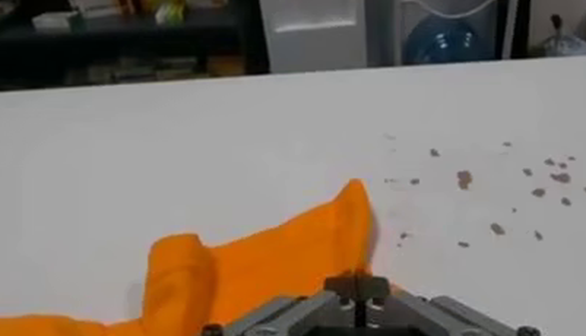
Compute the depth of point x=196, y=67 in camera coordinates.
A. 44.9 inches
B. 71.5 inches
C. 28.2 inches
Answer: B
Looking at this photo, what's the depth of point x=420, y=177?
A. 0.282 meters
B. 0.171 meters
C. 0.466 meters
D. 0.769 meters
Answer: A
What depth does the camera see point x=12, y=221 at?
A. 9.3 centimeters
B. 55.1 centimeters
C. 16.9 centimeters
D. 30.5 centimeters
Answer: D
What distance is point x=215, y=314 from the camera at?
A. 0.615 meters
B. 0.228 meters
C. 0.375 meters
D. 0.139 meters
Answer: B
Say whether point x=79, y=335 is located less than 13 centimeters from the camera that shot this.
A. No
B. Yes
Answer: A
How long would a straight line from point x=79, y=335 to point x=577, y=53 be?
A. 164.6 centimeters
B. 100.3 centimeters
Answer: A
